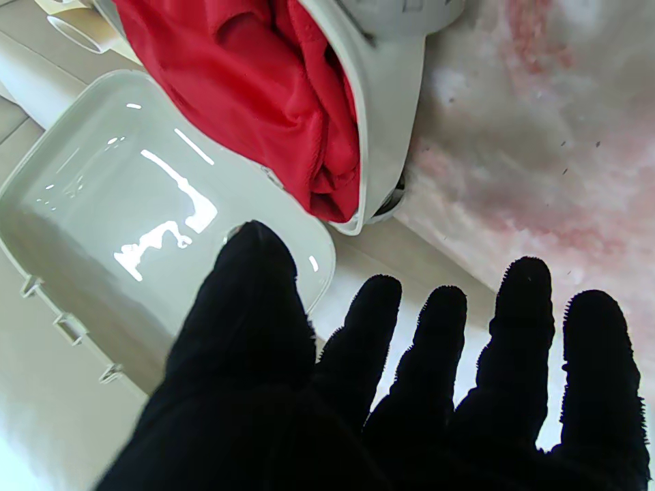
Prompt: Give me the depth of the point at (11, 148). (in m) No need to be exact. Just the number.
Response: 0.50

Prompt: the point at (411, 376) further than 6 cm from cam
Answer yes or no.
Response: yes

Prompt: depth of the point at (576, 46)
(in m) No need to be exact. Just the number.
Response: 0.13

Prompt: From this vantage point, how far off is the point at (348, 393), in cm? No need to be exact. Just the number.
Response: 11

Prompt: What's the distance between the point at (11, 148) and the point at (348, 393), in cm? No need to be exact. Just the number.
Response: 58

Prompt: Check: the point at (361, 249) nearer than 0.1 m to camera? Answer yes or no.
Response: no

